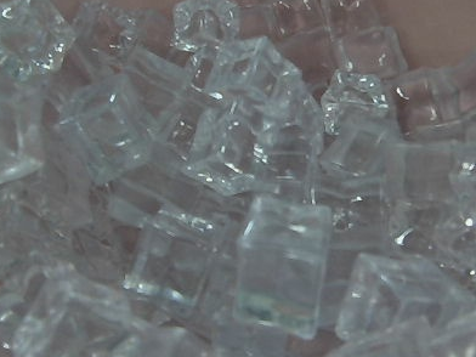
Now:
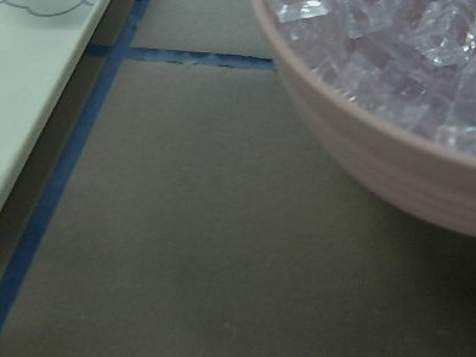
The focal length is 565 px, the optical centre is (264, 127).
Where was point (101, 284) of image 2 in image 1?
out of view
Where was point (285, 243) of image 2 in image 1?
out of view
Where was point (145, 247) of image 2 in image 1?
out of view
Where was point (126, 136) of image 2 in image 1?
out of view
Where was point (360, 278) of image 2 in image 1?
out of view
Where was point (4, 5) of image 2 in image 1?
out of view
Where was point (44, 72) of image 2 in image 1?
out of view
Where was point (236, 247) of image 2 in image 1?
out of view
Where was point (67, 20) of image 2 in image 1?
out of view
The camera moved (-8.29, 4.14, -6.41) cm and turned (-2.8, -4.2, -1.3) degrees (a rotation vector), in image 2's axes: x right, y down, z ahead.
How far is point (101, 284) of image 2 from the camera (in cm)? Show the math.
Same point in image 1: out of view, so can't triangulate
Depth by eye ≈ 23.5 cm
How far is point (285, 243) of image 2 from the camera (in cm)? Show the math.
Same point in image 1: out of view, so can't triangulate
Depth by eye ≈ 24.2 cm
